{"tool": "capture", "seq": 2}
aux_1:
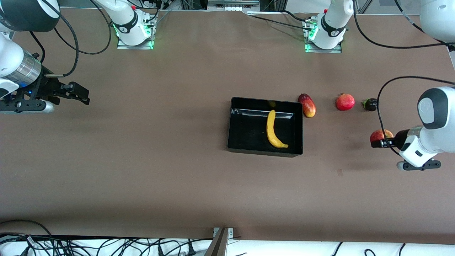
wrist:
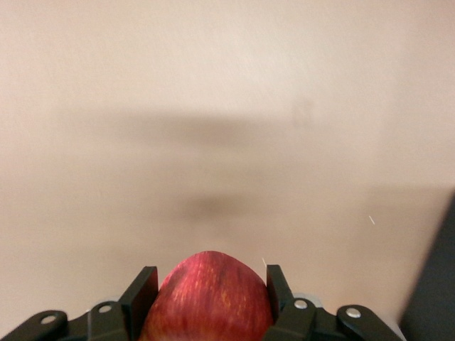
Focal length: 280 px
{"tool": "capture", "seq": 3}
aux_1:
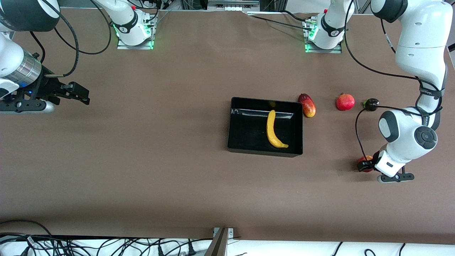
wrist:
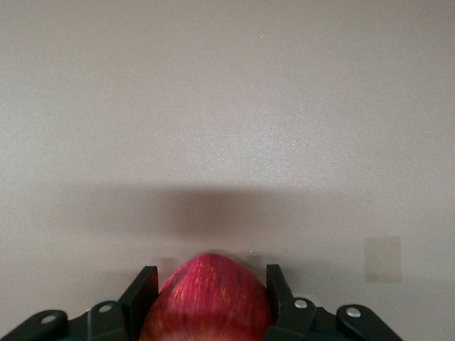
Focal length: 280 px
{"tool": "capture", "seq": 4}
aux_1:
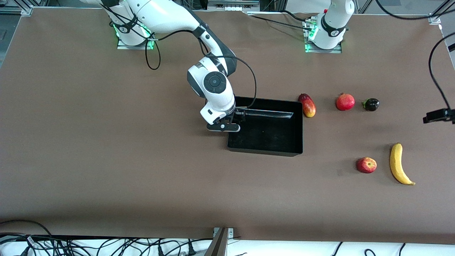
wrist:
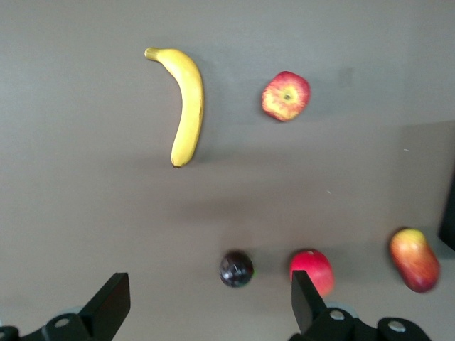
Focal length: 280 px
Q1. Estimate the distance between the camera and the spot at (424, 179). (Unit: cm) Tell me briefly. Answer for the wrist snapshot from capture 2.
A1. Looks like 32.7 cm.

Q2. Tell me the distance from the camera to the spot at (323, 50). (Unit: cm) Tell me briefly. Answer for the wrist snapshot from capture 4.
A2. Roughly 42.9 cm from the viewpoint.

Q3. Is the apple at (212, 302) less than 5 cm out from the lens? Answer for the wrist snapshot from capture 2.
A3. nope

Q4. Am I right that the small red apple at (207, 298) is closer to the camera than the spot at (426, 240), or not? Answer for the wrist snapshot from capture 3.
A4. yep

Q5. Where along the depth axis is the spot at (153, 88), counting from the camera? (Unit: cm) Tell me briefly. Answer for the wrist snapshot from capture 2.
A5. 29.0 cm, roughly.

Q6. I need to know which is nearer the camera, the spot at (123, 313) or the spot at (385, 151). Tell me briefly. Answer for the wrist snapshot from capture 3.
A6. It looks like the spot at (123, 313) is nearer.

